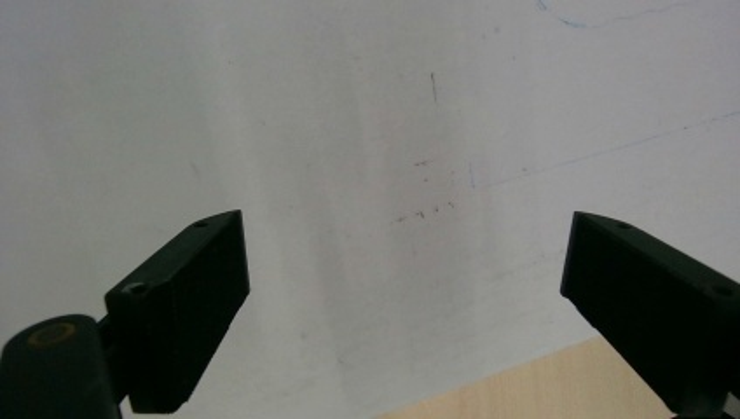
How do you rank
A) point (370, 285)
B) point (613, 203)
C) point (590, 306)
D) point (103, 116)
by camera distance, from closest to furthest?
point (590, 306), point (103, 116), point (370, 285), point (613, 203)

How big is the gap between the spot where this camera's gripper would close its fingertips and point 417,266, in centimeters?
10.7

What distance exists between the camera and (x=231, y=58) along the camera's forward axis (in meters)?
0.173

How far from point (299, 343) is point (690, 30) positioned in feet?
0.945

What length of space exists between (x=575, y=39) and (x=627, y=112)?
2.21 inches

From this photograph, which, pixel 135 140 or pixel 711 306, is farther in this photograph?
pixel 135 140

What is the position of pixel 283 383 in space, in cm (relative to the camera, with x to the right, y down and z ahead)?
(-4.8, 9.8, 21.2)

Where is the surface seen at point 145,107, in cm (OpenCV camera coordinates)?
(-10.1, -4.6, 17.0)

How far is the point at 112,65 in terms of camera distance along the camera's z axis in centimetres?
16.4

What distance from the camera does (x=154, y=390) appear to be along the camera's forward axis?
6.5 cm

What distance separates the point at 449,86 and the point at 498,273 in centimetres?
11.2

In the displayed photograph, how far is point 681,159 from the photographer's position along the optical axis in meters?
0.238

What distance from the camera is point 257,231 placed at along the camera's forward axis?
192 mm

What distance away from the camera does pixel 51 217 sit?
171 mm

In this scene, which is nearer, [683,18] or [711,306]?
[711,306]

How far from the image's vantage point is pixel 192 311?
0.072m

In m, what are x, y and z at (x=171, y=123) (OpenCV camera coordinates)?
(-0.091, -0.039, 0.173)

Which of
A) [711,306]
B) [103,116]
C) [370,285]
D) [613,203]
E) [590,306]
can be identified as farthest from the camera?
[613,203]

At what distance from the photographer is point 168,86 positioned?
0.170m

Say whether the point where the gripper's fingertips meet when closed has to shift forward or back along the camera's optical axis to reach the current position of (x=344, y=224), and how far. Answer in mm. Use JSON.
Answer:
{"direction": "forward", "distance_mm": 88}

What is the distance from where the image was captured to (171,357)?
65 millimetres

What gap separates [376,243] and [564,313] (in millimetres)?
137

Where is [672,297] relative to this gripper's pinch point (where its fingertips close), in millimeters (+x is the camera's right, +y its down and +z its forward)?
(45, 9, -45)

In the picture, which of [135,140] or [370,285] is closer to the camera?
[135,140]

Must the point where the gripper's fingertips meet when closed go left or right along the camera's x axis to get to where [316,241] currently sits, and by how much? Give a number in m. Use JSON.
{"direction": "left", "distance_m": 0.036}

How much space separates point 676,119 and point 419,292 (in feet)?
0.624

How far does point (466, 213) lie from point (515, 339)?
0.301ft
